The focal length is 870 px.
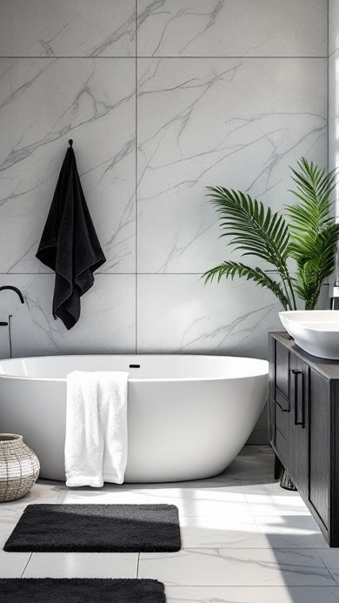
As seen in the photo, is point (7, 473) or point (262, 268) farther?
point (262, 268)

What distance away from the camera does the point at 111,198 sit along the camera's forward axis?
4.97 meters

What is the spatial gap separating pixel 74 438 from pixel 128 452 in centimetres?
27

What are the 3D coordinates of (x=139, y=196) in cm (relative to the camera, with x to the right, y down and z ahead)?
(-17, -60, 497)

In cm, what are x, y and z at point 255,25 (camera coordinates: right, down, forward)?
(49, -156, 492)

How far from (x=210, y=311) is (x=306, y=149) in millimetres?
1078

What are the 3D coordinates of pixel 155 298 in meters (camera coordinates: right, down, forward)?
(-0.08, -0.02, 5.00)

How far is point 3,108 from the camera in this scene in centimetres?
494

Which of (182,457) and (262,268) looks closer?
(182,457)

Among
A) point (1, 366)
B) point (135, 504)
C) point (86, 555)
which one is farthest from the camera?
point (1, 366)

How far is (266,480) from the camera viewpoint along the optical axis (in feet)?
14.4

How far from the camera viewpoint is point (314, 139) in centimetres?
499

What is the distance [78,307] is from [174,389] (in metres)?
1.06

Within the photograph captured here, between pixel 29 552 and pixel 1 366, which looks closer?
pixel 29 552

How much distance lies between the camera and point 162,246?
4990mm

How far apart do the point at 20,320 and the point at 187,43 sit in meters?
1.85

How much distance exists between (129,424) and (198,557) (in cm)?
93

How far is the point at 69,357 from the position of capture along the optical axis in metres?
4.88

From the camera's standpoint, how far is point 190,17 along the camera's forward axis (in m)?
4.91

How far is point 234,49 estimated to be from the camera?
493cm

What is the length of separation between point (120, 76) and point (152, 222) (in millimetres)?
853

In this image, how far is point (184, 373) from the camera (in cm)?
491

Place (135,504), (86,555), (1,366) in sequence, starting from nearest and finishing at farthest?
(86,555) → (135,504) → (1,366)
